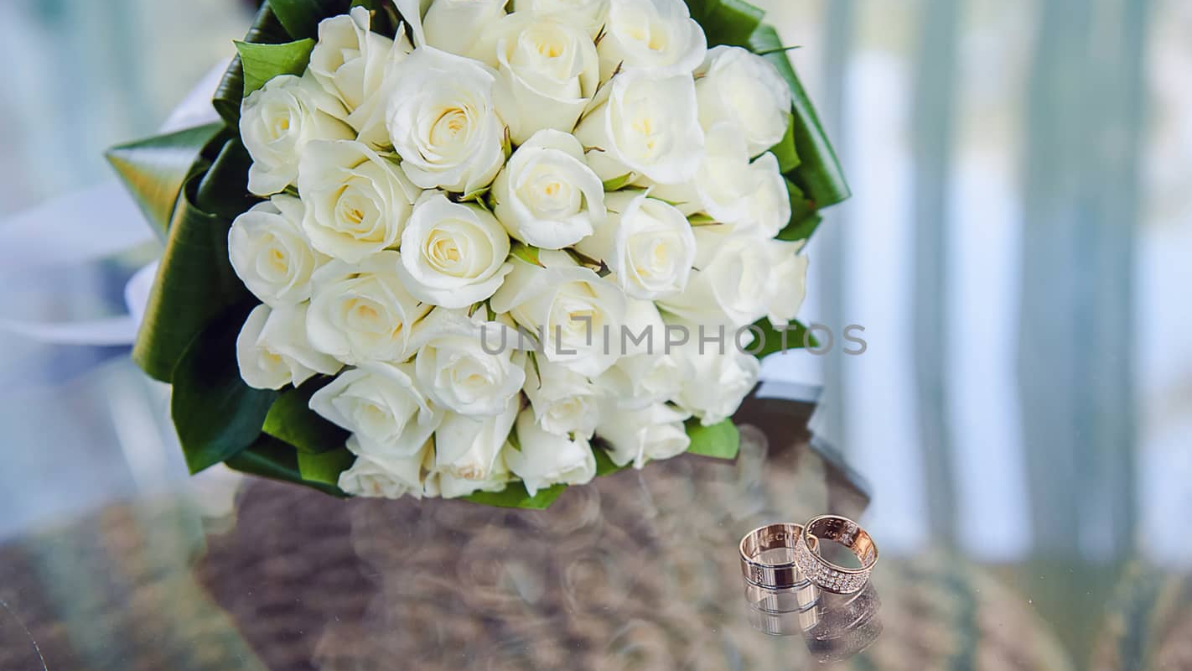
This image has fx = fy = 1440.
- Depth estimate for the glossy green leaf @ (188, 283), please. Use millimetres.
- 403mm
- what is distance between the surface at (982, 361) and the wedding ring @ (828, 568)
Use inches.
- 5.6in
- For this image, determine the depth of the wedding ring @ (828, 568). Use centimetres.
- 39.6cm
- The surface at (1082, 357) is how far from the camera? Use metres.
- 0.506m
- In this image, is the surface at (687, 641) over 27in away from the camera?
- No
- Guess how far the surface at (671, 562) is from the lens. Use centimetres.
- 40.9cm
